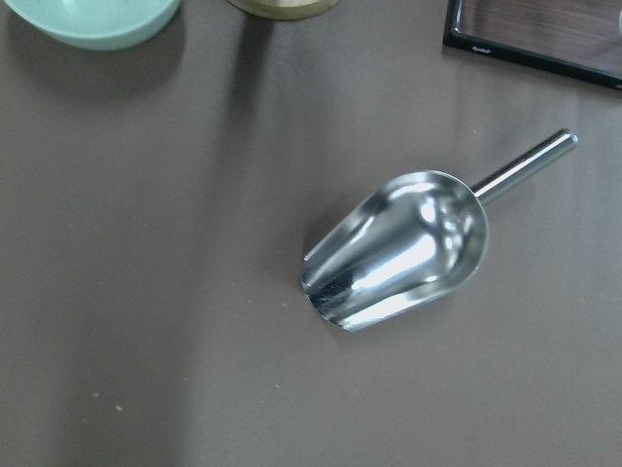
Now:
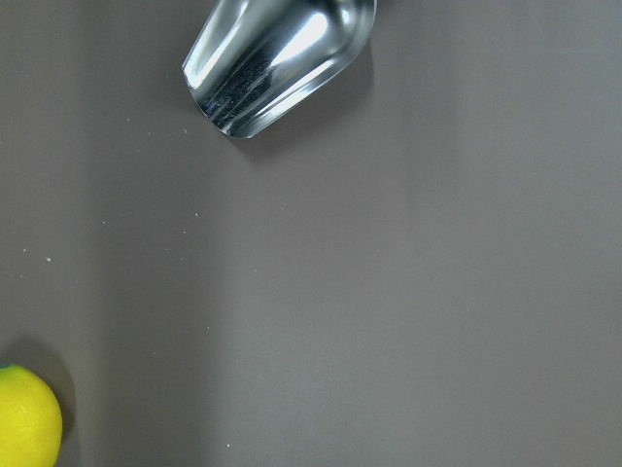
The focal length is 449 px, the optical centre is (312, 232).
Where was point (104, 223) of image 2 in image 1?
[186, 379]
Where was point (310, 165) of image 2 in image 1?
[387, 358]
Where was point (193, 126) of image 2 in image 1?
[292, 303]
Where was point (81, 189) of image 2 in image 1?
[172, 341]
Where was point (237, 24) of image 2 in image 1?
[358, 234]
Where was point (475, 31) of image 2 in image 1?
[536, 271]
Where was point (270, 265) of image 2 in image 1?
[335, 445]
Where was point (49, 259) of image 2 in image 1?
[119, 408]
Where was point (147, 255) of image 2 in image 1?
[220, 417]
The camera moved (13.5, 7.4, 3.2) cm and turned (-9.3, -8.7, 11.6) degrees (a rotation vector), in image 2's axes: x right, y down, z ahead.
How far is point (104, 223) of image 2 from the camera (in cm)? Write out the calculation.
In image 1: (186, 379)
Lens distortion: small
Corrected for the turn = (186, 379) rotated by (9.3, 8.7, -11.6) degrees = (283, 313)
Shift in x = 283 − 104 = 179 px
Pixels from centre = 283 − 312 = -29 px
Depth = (focal length × move right − pixels from centre × move ahead) / shift = (449 × 13.5 − (-29) × 3.2) / 179 = (6061.5 − (-92.8)) / 179 = 6154.3 / 179 = 34.4 cm
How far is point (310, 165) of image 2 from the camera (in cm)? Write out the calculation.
In image 1: (387, 358)
Lens distortion: small
Corrected for the turn = (387, 358) rotated by (9.3, 8.7, -11.6) degrees = (473, 261)
Shift in x = 473 − 310 = 163 px
Pixels from centre = 473 − 312 = 161 px
Depth = (focal length × move right − pixels from centre × move ahead) / shift = (449 × 13.5 − 161 × 3.2) / 163 = (6061.5 − 515.2) / 163 = 5546.3 / 163 = 34.0 cm
